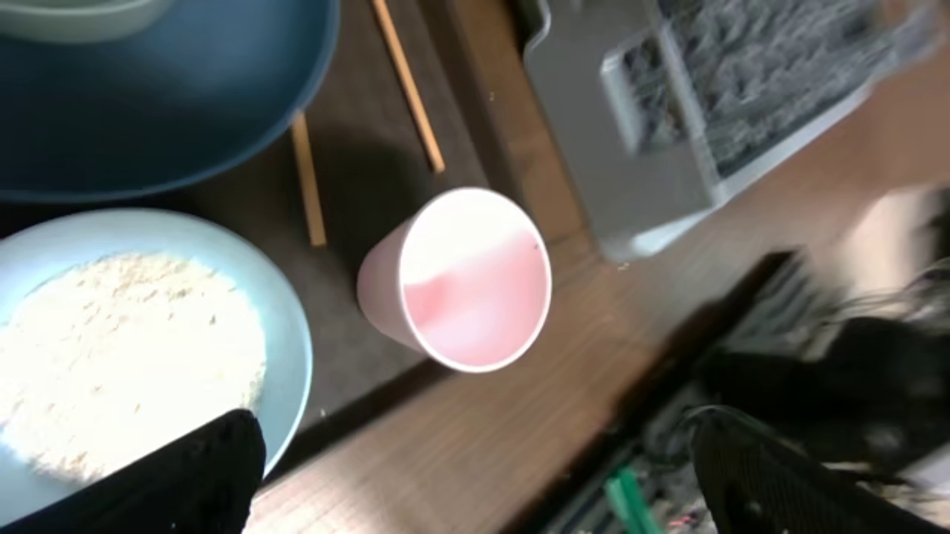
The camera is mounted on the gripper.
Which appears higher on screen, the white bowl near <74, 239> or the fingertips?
The white bowl near <74, 239>

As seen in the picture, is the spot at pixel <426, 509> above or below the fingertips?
Below

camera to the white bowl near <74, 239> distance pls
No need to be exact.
Around 165 millimetres

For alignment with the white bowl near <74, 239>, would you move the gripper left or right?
Left

